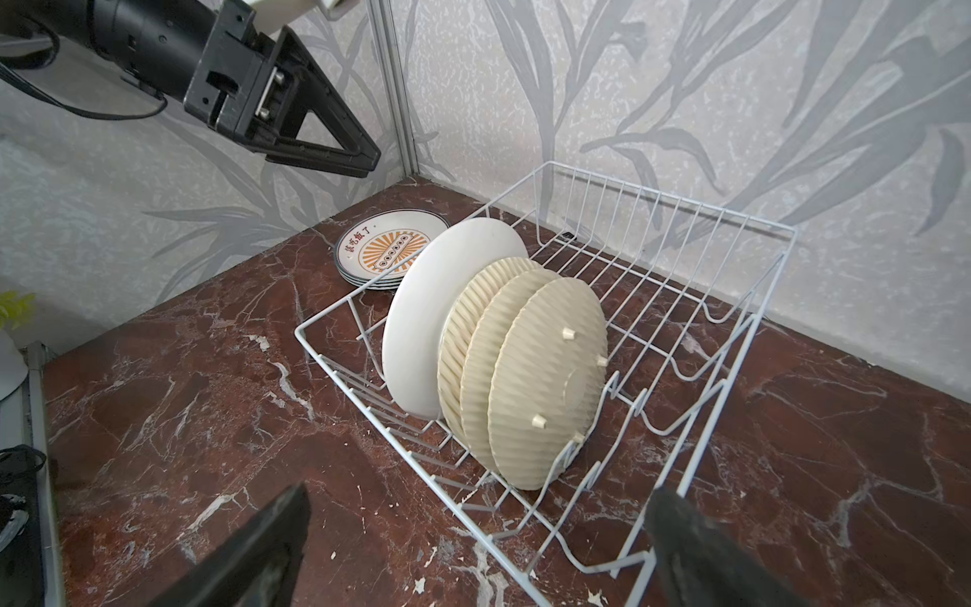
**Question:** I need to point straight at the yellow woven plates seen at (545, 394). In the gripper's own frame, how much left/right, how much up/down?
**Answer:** The gripper should go 5.4 cm to the right and 8.9 cm down.

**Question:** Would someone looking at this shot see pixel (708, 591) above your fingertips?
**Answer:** No.

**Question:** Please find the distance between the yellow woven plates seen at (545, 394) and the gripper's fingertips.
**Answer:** I estimate 18.1 cm.

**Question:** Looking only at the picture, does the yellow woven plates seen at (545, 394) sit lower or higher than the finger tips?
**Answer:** In the picture, the yellow woven plates seen at (545, 394) appears higher than the finger tips.

